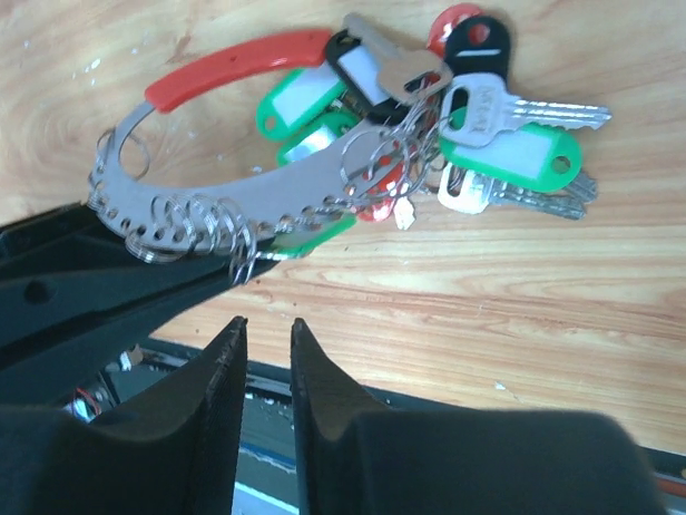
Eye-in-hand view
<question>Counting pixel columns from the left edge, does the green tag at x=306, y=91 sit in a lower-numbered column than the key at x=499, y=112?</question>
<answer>yes</answer>
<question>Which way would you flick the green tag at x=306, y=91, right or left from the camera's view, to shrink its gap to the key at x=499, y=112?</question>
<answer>right</answer>
